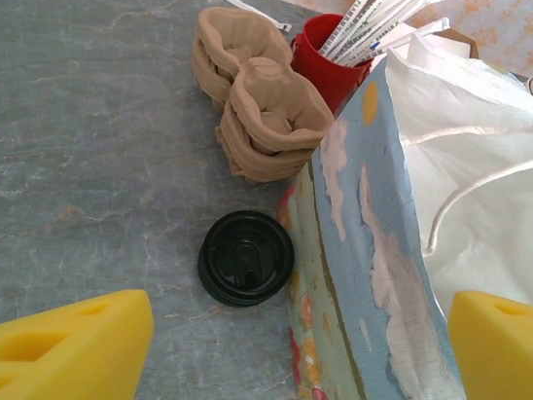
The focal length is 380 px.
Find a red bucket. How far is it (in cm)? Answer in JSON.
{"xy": [335, 81], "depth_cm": 47.9}
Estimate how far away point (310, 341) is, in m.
0.35
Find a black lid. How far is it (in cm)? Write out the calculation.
Pixel: (246, 251)
Edges: (246, 210), (246, 306)
Span in the image = 306 - 210 = 96 px
Real span ~ 9.2 cm
Distance from the camera = focal length * real span / span in the image = 380 * 9.2 / 96 = 36.4 cm
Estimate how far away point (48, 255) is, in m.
0.36
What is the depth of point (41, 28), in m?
0.48
